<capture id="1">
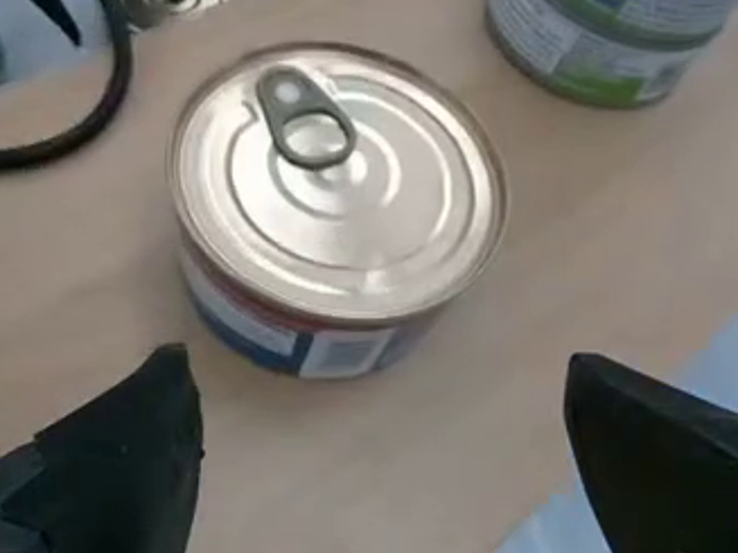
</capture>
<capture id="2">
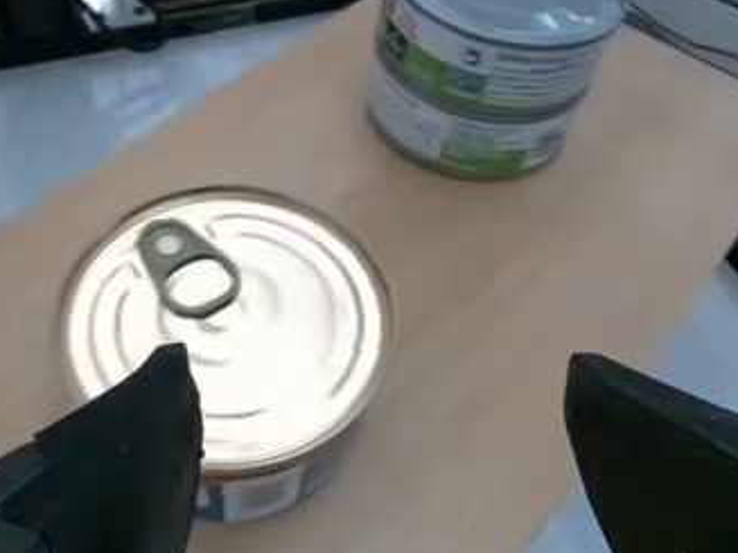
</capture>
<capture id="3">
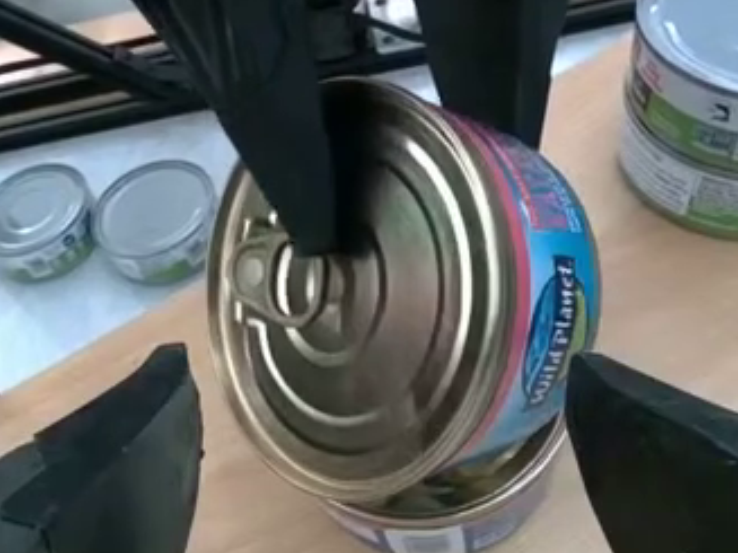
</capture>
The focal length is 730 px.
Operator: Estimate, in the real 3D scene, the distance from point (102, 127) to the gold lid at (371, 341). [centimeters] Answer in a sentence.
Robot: That's roughly 51.7 centimetres.
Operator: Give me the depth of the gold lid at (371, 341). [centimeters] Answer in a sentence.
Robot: The camera is 14.7 centimetres from the gold lid at (371, 341).
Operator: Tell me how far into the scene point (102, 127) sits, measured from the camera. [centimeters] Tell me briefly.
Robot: Looks like 59.2 centimetres.
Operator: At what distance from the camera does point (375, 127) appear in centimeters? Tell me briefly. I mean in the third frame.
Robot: 14.8 centimetres from the camera.
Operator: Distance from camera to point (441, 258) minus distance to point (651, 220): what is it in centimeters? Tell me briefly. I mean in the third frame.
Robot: Estimated -13.4 centimetres.
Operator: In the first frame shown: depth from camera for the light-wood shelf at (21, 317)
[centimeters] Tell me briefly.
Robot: 19.1 centimetres from the camera.
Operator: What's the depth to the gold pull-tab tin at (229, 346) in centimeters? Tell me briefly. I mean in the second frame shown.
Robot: About 17.8 centimetres.
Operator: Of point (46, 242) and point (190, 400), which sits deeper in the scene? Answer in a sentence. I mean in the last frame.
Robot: Point (46, 242) is more distant.
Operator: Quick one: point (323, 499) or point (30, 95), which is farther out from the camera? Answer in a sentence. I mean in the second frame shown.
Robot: I'd go with point (30, 95).
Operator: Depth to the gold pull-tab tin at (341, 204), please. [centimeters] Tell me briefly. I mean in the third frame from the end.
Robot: 17.6 centimetres or so.
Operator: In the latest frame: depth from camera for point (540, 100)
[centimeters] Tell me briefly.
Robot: Looks like 17.8 centimetres.
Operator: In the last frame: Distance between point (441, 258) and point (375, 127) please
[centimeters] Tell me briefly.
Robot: ~3.1 centimetres
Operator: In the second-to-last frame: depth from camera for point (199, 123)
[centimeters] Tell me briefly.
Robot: 29.2 centimetres or so.
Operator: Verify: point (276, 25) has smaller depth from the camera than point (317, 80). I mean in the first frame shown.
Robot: no
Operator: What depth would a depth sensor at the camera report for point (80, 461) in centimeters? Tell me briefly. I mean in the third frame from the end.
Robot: Roughly 6.8 centimetres.
